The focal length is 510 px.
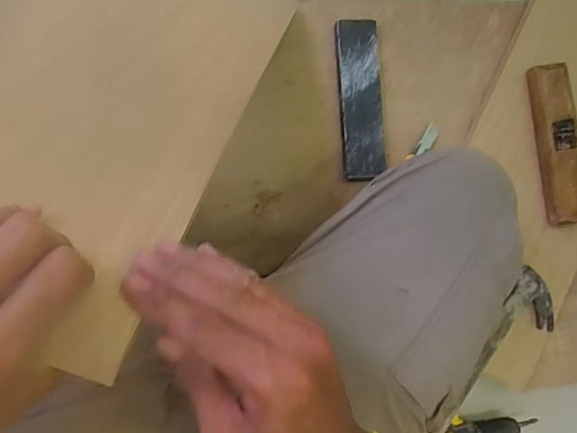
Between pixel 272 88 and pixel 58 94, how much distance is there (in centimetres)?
37.8

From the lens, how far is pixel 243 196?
71.6cm

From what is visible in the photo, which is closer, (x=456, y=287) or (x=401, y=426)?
(x=401, y=426)

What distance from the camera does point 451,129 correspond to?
769mm

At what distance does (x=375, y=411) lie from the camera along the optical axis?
43.5cm

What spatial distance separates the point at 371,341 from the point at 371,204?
161mm

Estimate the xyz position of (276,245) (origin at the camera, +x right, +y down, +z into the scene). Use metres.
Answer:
(-0.016, 0.041, 0.719)

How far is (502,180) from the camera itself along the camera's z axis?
1.803ft

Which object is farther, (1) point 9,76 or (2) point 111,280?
(1) point 9,76

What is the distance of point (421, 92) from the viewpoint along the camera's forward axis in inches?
30.52

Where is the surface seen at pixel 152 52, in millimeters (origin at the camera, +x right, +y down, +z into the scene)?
(-131, -158, 495)

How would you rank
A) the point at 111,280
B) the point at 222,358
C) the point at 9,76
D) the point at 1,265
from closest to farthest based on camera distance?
the point at 1,265 < the point at 222,358 < the point at 111,280 < the point at 9,76

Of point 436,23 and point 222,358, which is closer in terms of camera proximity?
point 222,358

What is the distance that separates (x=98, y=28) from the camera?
0.488m

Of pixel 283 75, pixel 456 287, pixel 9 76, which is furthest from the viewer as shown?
pixel 283 75

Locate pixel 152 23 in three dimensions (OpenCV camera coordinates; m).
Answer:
(-0.142, -0.203, 0.537)

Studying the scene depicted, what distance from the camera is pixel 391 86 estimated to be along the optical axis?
755 millimetres

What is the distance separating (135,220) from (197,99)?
0.173m

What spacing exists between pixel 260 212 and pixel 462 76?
374mm

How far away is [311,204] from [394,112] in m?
0.190

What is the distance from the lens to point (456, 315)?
49.6cm

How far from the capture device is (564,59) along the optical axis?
768 mm

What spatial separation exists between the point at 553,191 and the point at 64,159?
682 millimetres
